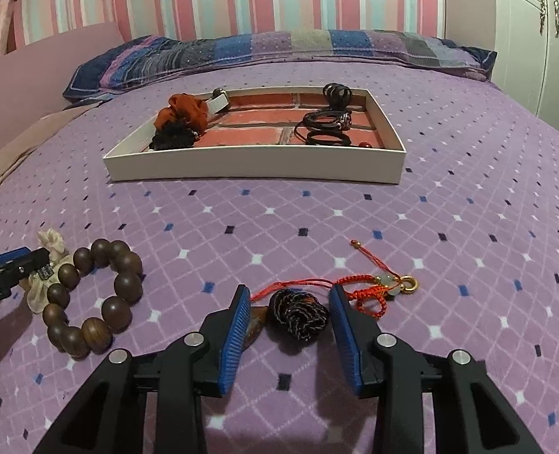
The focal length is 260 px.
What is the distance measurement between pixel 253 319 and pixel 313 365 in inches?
1.48

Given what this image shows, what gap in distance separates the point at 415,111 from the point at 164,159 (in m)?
0.40

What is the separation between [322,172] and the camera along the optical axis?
226 millimetres

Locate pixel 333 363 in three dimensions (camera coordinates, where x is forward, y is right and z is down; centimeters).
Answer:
(10.9, 2.5, 6.5)

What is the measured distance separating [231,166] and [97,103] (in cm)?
106.8

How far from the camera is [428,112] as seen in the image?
374 millimetres

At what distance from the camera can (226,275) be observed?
0.509ft

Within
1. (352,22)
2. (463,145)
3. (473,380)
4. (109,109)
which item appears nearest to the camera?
(473,380)

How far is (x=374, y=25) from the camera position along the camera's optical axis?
1.16 m

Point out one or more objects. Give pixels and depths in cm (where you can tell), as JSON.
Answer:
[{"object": "white tray", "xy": [254, 162], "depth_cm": 23.0}, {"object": "black scrunchie", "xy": [172, 137], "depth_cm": 30.6}, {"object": "dark braided knot", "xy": [295, 313], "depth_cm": 11.6}, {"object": "red cord charm", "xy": [375, 292]}, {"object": "orange scrunchie", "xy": [182, 111], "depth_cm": 30.4}, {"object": "amber pendant", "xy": [255, 323]}]

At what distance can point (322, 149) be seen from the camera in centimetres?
21.1

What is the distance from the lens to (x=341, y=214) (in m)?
0.19

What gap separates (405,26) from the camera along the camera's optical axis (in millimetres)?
1112

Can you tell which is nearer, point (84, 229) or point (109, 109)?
point (84, 229)

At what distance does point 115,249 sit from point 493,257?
0.910 ft

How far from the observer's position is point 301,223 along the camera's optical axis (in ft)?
0.61

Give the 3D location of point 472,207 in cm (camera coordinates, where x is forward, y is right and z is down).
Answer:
(18.6, 17.5, -1.8)

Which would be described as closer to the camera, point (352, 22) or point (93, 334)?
point (93, 334)
